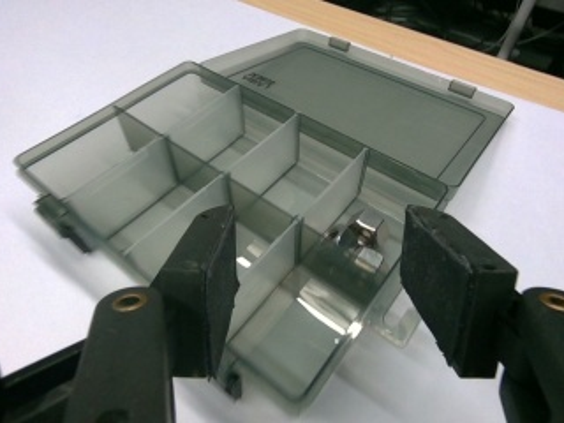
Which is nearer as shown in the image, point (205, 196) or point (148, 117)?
point (205, 196)

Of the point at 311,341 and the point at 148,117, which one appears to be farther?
the point at 148,117

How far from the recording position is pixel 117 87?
0.32 m

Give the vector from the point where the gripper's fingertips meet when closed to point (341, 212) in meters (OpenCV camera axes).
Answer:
(0.025, -0.006, 0.118)

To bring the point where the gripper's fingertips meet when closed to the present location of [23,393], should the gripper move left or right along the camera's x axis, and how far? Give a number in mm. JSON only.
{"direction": "left", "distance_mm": 50}

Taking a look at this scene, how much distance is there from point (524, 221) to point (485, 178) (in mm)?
37

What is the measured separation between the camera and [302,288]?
0.663 ft

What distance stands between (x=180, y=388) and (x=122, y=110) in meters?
0.16

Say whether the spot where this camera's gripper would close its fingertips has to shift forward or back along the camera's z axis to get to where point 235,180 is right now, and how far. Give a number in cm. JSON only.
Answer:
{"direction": "forward", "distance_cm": 8.5}

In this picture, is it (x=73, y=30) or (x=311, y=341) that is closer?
(x=311, y=341)

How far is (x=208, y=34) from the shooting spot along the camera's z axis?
1.239 ft

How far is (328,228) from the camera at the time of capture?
0.22 metres

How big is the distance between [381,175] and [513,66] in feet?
0.86

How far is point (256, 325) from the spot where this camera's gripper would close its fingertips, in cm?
9.5

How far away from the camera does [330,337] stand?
186mm

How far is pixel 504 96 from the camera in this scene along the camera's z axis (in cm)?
30.6

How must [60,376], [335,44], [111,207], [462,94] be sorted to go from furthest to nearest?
[335,44] → [462,94] → [111,207] → [60,376]

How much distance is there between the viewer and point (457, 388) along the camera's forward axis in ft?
0.56

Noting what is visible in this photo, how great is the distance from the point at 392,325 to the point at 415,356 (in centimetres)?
3.6

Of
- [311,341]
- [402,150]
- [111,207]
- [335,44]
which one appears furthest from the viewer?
[335,44]

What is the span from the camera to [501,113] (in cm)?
28.5

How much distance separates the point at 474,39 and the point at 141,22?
1.64 m

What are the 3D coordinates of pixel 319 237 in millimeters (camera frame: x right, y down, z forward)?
(18, 12, 179)

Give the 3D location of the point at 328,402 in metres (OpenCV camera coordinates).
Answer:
(0.021, 0.085, 0.169)

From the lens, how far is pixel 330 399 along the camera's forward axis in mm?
169

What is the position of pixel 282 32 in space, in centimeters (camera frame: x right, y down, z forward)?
(0.1, -17.8, 38.0)
